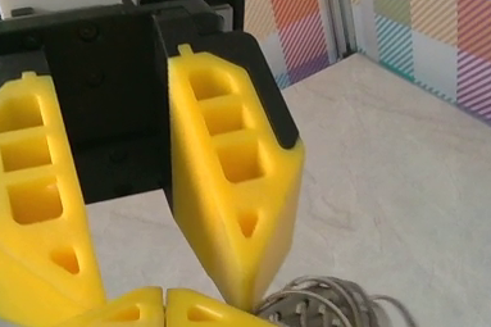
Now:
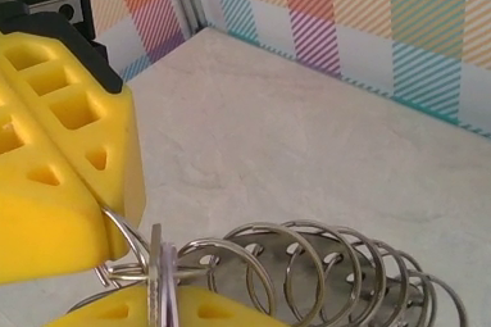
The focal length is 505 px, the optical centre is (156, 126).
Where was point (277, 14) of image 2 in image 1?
[442, 52]
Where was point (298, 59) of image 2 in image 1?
[458, 103]
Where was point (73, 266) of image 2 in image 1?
moved
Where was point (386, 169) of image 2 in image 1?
out of view
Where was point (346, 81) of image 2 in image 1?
out of view
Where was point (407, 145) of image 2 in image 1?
out of view
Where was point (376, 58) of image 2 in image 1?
out of view
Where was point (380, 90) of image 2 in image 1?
out of view
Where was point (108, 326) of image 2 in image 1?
on the gripper
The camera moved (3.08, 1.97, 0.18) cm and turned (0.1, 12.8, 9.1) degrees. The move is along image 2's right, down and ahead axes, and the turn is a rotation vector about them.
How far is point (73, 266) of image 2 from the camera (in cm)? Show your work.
In image 1: it moved, so can't triangulate
Depth ≈ 9.7 cm
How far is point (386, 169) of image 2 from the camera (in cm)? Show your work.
In image 1: out of view, so can't triangulate
Depth ≈ 57.6 cm
